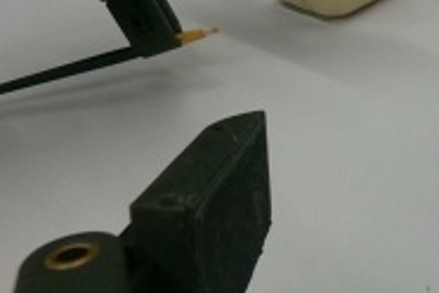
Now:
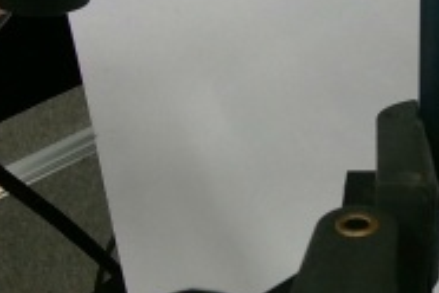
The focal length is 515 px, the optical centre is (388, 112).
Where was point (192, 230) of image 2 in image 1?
out of view
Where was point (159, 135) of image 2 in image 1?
out of view
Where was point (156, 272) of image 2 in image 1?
out of view
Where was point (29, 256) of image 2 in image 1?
out of view
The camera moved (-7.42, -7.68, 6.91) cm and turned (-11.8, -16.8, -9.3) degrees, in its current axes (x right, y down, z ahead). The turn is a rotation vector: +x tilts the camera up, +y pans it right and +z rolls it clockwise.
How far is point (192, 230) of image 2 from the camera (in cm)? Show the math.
Match in image 1: out of view, so can't triangulate
Depth by eye ≈ 21.4 cm
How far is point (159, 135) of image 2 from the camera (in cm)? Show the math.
Match in image 1: out of view, so can't triangulate
Depth by eye ≈ 25.7 cm
